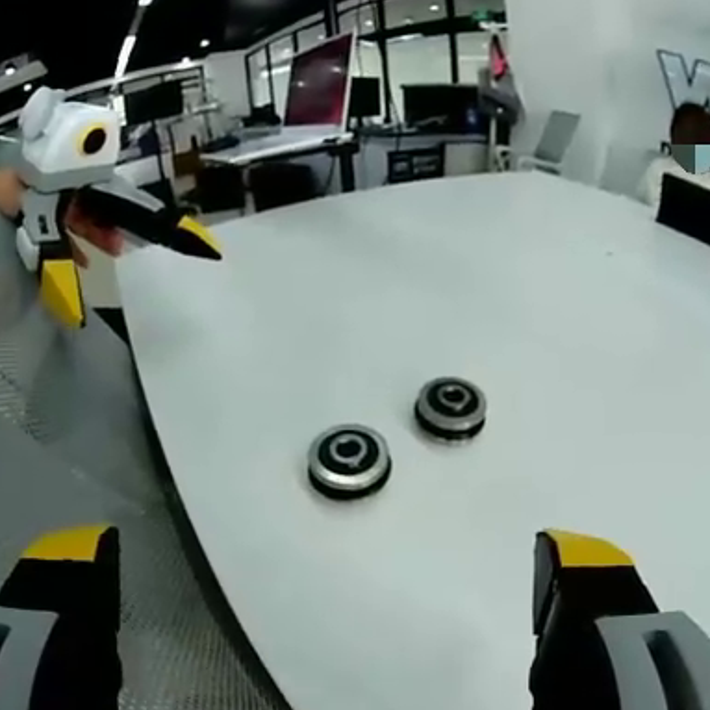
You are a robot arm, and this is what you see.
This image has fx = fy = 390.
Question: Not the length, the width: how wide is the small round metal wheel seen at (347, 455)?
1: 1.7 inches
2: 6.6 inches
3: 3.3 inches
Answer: 1

